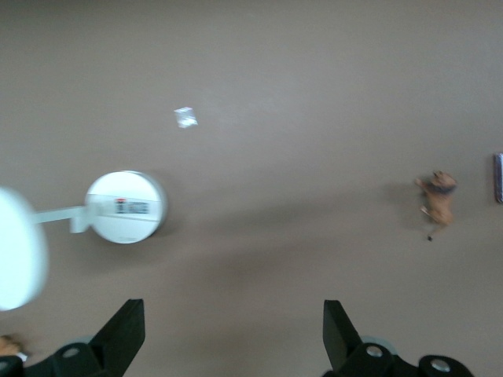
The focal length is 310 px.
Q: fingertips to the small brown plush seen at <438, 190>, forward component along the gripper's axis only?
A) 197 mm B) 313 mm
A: B
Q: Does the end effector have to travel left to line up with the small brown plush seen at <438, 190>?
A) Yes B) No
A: B
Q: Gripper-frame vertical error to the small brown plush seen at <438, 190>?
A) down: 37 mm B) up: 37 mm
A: B
